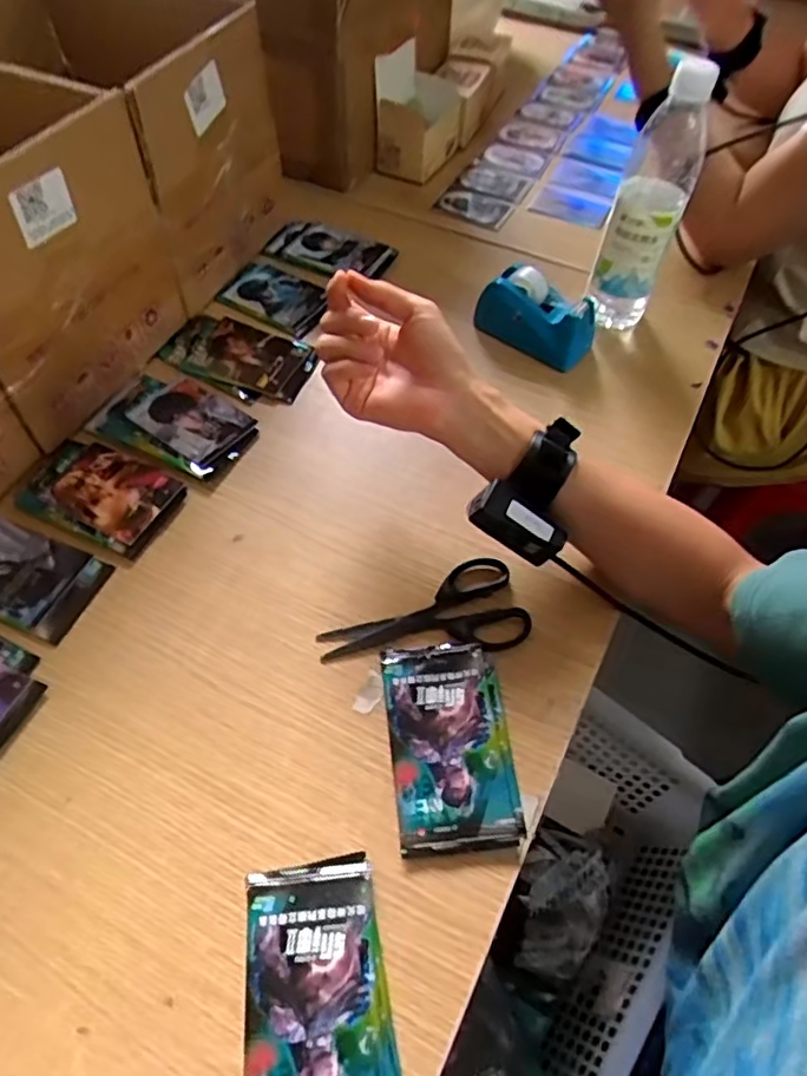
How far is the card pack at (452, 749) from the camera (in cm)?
45.1
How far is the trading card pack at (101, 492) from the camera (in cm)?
56.4
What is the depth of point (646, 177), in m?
0.583
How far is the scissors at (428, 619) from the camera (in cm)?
50.7
